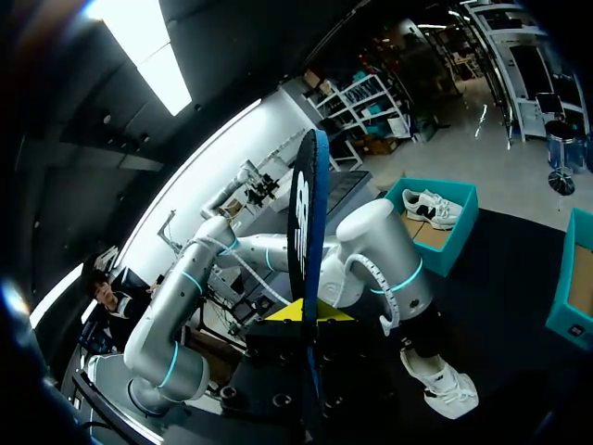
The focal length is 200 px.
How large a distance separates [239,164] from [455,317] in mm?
4622

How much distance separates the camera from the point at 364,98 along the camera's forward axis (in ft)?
9.701

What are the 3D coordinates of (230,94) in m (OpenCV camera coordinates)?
(-1.932, -3.196, 3.542)

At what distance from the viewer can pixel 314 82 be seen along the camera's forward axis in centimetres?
368.8

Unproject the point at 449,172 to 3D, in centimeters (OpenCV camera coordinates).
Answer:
(166.3, -66.4, 184.1)

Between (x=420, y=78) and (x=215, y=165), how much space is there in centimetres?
563.4

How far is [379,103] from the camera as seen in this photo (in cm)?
295.6

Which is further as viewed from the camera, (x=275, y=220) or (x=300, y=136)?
(x=300, y=136)

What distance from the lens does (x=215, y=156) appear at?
3.923 metres

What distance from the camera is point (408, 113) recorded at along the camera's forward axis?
262.1 centimetres

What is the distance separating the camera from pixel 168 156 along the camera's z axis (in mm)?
3439

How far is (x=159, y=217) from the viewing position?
3695 mm

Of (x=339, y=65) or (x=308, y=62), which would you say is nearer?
(x=339, y=65)

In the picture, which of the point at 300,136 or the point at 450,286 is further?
the point at 300,136

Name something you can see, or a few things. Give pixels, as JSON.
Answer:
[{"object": "insole", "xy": [308, 223]}]

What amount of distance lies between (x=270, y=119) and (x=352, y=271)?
15.970 feet

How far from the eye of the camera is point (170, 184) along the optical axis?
359.1 centimetres

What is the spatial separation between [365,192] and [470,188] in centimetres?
95.8
